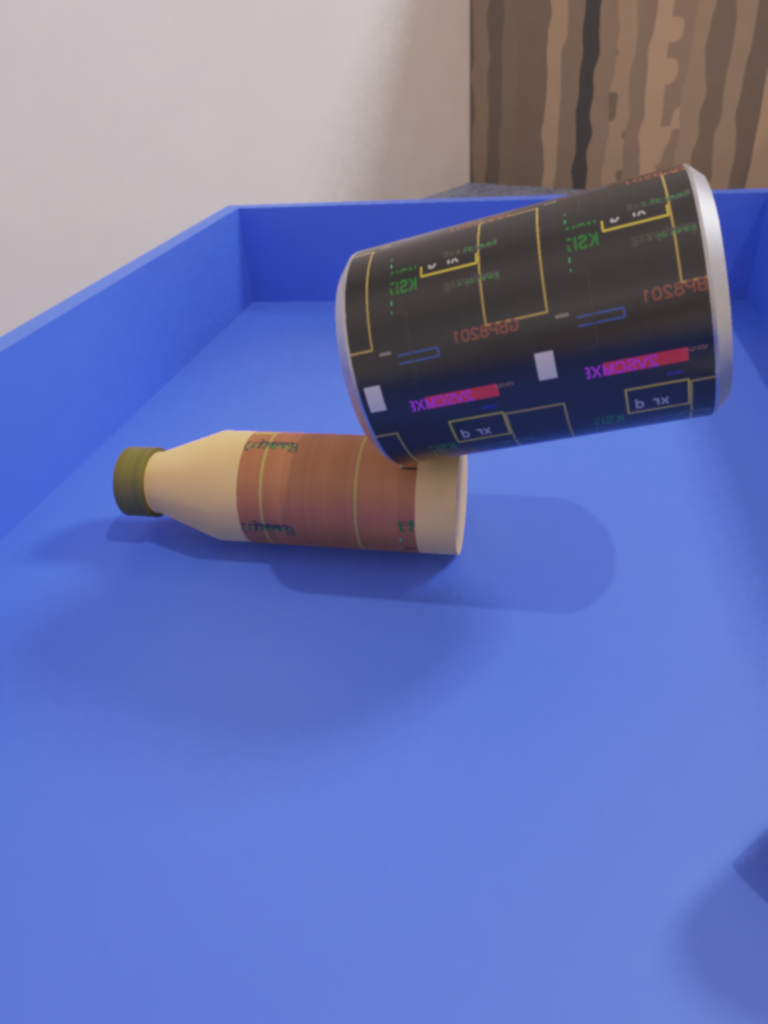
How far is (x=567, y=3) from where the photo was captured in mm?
822

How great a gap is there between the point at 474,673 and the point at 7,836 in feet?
0.47

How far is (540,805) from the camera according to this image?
0.651 feet

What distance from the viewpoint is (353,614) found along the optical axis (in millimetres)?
268

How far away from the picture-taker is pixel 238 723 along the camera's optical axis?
0.751ft

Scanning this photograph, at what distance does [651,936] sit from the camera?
168mm

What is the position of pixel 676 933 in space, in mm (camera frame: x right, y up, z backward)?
(67, -97, -169)

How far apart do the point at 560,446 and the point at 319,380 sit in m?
0.16

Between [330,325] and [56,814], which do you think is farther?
[330,325]

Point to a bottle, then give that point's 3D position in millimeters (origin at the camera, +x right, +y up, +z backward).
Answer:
[298, 491], at (-32, 8, -277)

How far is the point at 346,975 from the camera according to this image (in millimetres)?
166

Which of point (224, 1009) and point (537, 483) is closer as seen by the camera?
point (224, 1009)

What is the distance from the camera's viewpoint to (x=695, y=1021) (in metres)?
0.15

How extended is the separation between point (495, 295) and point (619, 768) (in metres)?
0.14

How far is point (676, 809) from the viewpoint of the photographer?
0.639 feet

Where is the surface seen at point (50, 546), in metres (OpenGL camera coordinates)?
(-0.145, -0.015, -0.318)

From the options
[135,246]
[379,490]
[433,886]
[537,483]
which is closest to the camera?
[433,886]

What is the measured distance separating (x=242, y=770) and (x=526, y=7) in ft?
3.09
